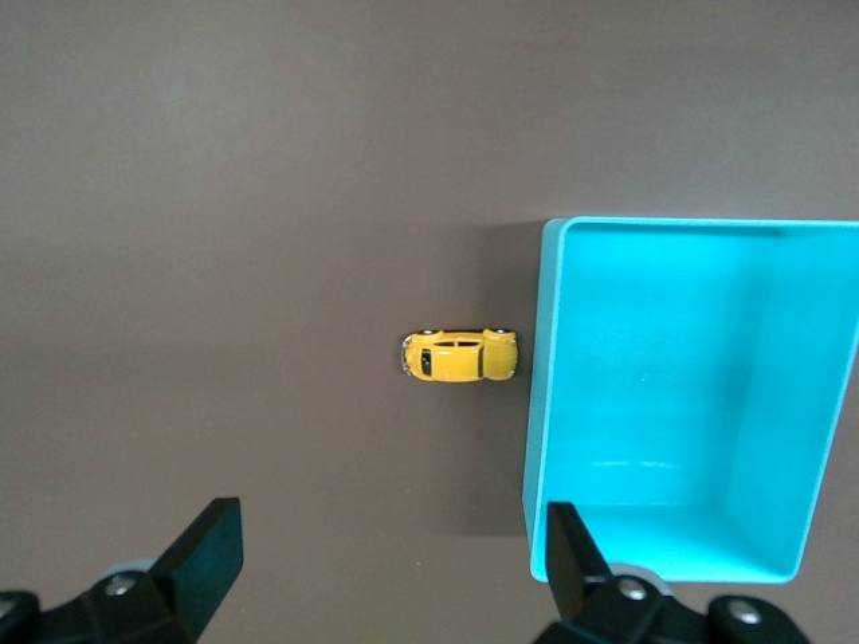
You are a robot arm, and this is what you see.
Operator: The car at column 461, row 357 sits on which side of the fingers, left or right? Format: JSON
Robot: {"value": "right"}
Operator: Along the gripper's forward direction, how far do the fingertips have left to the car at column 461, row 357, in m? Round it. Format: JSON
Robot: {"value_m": 0.31}
